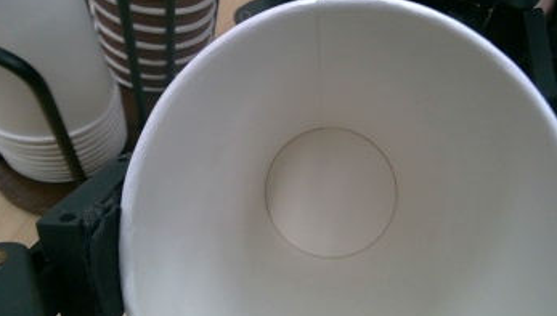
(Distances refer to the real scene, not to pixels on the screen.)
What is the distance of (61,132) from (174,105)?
0.127 metres

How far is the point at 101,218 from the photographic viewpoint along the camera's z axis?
66 millimetres

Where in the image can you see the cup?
(358, 190)

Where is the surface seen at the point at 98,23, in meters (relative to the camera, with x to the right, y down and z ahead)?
(-0.126, -0.094, 0.244)

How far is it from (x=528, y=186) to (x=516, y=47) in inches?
3.70

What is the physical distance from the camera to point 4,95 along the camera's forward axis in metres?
0.165

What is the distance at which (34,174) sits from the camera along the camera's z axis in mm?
214

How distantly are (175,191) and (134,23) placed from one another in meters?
0.192

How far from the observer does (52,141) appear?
19.0 centimetres

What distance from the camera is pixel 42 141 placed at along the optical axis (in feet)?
0.618

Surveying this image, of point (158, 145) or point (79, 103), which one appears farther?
point (79, 103)

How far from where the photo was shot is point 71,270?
6.1cm

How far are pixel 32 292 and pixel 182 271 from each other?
1.23 inches

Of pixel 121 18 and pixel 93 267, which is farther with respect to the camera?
pixel 121 18

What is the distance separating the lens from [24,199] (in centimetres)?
21.4

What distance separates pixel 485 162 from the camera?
0.073 m

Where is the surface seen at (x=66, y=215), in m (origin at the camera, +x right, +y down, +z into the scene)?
(-0.038, 0.010, 0.062)

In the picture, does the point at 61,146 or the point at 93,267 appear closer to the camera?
the point at 93,267
